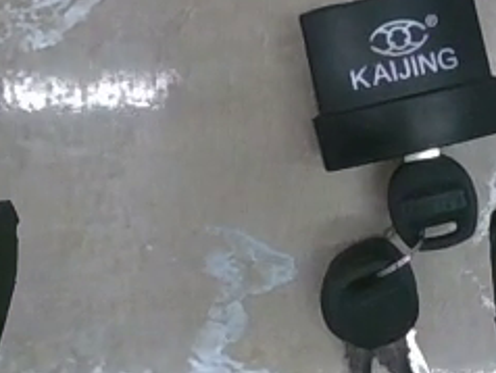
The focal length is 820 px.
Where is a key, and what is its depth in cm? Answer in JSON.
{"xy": [432, 190], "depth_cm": 24.4}
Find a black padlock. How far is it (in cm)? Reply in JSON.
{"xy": [399, 63], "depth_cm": 23.7}
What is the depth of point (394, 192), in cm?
24.7
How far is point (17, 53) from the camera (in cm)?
26.2
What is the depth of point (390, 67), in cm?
23.7
